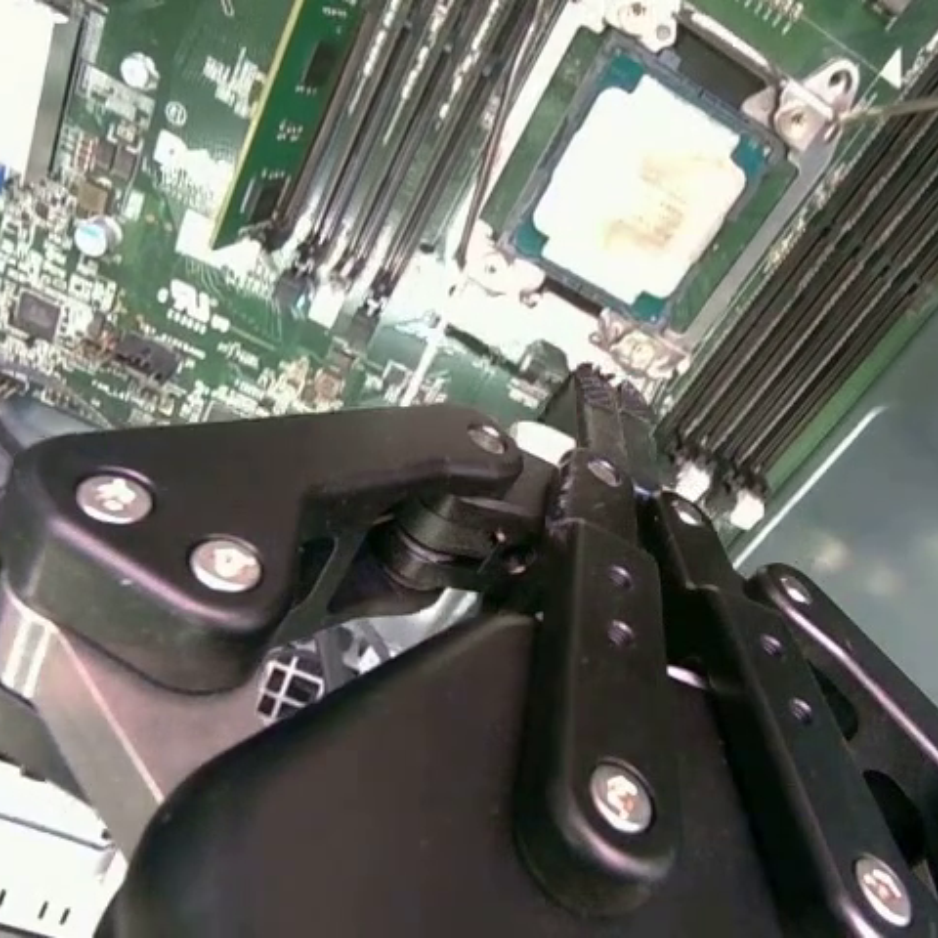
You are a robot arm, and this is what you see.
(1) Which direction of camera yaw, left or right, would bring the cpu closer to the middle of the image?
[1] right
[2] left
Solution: 1
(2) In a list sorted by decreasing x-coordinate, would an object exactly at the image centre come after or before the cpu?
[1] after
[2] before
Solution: 1
